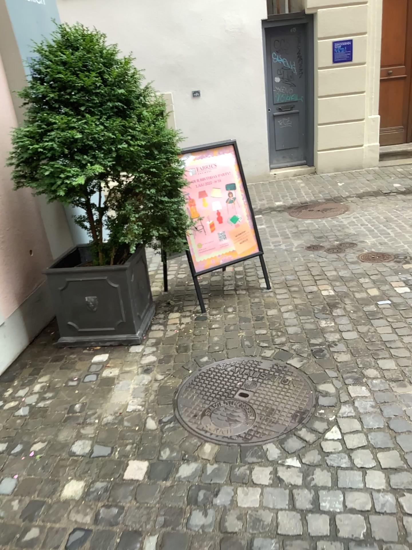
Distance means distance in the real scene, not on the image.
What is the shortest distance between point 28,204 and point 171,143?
1.08m

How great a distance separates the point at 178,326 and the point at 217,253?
0.60 meters

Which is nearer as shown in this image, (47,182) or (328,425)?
(328,425)

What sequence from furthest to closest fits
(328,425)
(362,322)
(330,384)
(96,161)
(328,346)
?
(362,322) → (328,346) → (96,161) → (330,384) → (328,425)

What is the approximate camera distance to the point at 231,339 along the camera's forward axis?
2885 mm

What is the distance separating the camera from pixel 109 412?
2.32m

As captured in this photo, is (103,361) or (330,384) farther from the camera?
(103,361)

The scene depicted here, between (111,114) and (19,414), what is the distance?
1.71m

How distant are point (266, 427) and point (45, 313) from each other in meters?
1.90

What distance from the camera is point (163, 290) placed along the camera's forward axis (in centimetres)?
369

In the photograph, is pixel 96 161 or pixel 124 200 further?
pixel 124 200

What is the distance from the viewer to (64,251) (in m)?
3.48

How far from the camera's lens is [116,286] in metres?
2.85

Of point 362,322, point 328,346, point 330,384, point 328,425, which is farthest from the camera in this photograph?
point 362,322

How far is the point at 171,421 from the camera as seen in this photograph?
221cm

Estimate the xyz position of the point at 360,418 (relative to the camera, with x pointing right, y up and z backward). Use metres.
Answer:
(0.70, -0.68, -2.07)

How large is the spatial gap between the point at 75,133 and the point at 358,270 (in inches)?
93.7

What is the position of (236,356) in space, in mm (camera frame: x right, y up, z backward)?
(183, -516, -2695)

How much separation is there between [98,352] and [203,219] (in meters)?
1.19

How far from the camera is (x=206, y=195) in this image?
333cm

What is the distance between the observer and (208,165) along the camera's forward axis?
3363 mm

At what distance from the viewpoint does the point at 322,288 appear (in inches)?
134

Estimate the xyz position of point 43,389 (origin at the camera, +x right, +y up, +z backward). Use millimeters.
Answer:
(-909, -672, -2566)
